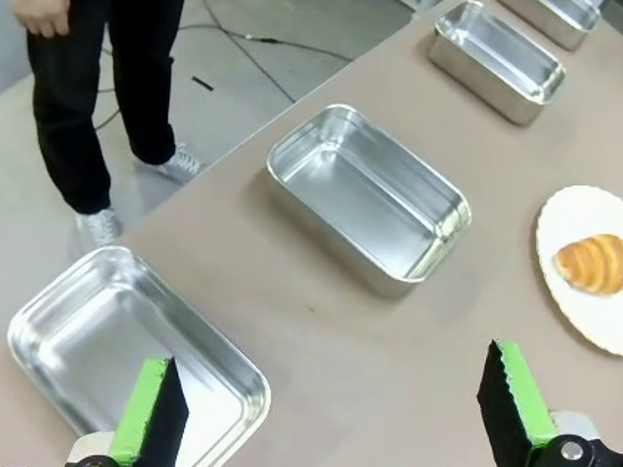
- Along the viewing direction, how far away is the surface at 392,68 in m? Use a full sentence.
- The surface at 392,68 sits 0.667 m from the camera.
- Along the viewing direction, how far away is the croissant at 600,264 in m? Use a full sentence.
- The croissant at 600,264 sits 0.535 m from the camera.
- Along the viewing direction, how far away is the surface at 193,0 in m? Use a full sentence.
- The surface at 193,0 sits 1.976 m from the camera.
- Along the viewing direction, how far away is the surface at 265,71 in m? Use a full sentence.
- The surface at 265,71 sits 1.853 m from the camera.
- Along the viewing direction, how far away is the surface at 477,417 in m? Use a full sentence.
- The surface at 477,417 sits 0.460 m from the camera.
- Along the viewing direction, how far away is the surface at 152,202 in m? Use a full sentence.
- The surface at 152,202 sits 1.502 m from the camera.
